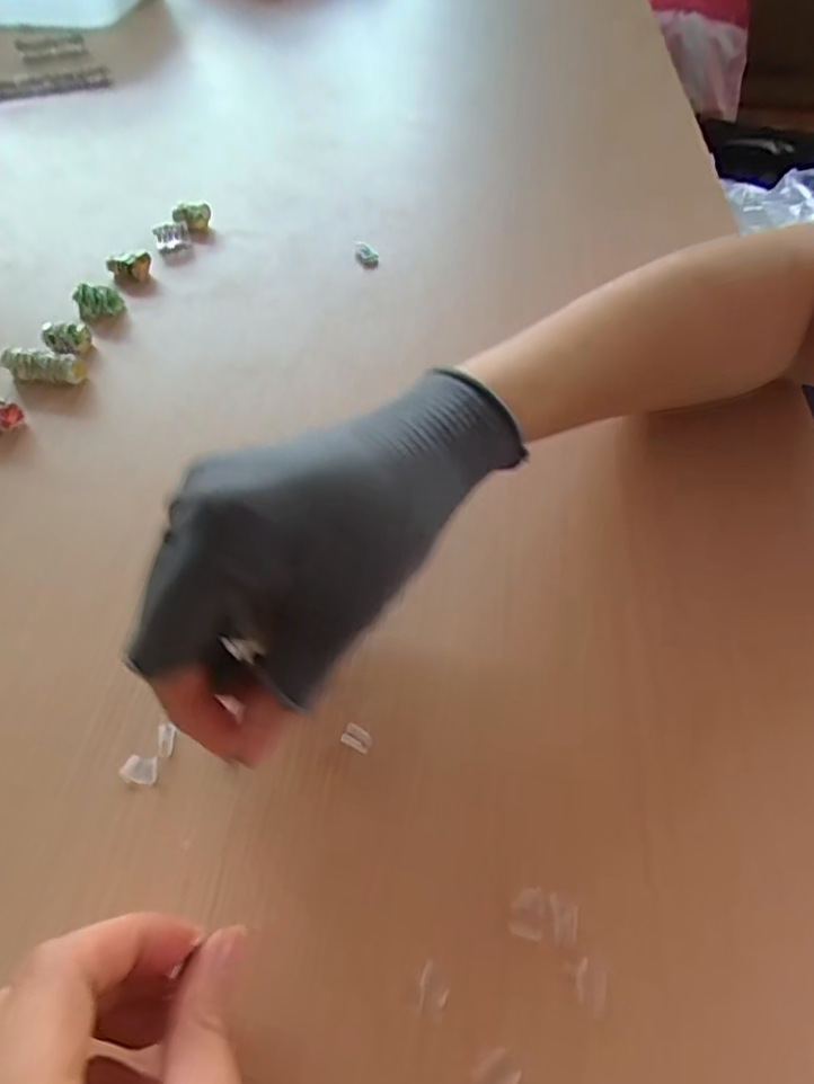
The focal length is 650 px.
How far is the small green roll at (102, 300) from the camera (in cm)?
39.1
